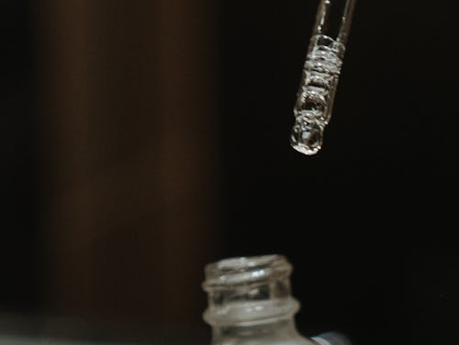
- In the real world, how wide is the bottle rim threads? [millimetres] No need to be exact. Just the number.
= 18
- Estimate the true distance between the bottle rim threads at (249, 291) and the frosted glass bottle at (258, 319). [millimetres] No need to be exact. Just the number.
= 7
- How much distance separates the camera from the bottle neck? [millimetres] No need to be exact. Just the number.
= 327
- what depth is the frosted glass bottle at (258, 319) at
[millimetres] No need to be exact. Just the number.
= 326
